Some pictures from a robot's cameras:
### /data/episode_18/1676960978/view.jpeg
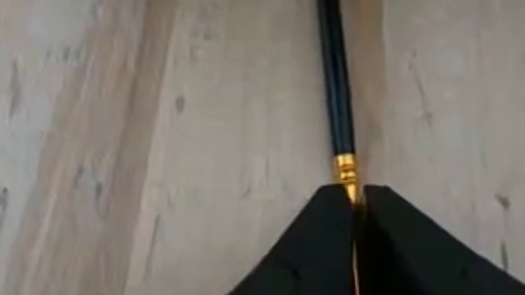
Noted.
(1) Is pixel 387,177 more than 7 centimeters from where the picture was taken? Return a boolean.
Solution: True
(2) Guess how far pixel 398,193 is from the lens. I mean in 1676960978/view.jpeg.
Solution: 10.6 centimeters.
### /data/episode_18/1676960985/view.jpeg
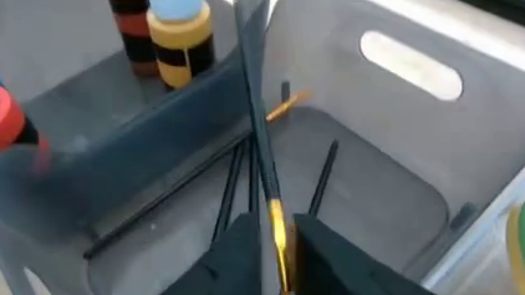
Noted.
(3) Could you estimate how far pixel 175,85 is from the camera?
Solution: 23.1 centimeters.
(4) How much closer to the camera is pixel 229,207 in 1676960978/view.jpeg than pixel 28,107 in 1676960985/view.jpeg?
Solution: 17.3 centimeters.
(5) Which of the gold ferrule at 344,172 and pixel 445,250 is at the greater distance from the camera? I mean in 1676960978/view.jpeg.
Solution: The gold ferrule at 344,172.
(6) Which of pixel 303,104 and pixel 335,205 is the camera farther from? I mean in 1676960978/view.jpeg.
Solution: Pixel 303,104.
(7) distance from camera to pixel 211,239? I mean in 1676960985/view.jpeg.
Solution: 21.8 centimeters.
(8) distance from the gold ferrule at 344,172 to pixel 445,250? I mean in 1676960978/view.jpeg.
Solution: 3.7 centimeters.
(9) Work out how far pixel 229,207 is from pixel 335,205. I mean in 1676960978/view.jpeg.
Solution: 2.4 centimeters.
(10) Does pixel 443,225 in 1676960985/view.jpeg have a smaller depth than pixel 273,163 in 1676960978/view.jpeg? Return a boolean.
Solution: False
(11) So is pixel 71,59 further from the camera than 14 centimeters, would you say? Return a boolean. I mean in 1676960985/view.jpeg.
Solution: True
